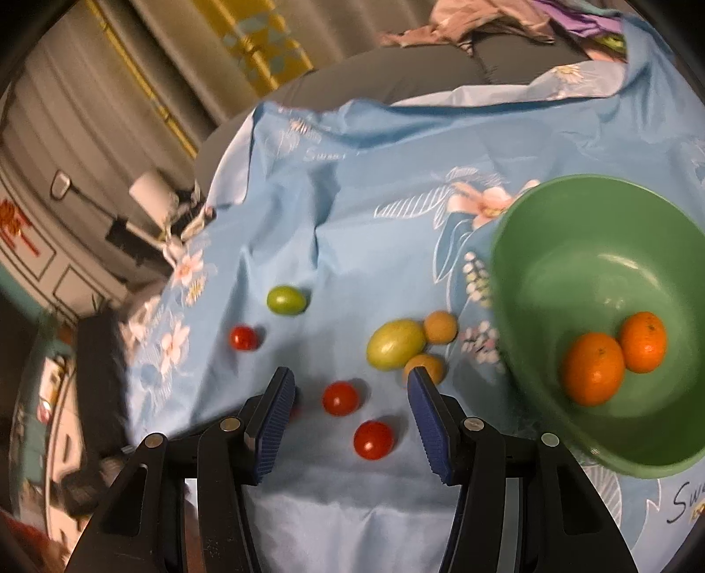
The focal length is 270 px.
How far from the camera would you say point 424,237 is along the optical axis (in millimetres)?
260

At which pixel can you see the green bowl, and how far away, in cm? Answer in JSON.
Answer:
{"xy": [573, 246], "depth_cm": 16.4}

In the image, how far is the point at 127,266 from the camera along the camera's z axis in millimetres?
1523

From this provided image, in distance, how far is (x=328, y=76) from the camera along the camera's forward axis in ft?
1.423

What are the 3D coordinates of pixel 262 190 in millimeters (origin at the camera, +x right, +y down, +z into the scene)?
(-199, -253, 550)

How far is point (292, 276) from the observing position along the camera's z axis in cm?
31.8

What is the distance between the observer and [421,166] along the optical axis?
13.99 inches

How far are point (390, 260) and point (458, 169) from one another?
0.175 meters

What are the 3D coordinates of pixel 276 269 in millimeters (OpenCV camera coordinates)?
(-92, -41, 322)

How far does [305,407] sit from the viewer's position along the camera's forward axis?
215 mm

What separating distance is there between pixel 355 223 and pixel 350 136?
28.3 centimetres

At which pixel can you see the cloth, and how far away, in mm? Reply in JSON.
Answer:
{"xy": [375, 176], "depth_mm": 388}

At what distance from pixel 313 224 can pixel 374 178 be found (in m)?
0.143

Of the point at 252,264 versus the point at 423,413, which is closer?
the point at 423,413

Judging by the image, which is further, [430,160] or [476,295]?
[430,160]

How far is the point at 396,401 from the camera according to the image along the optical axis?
0.185m

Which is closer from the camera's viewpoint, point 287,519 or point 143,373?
point 287,519

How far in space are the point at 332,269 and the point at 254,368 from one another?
0.449ft

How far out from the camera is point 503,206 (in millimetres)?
236
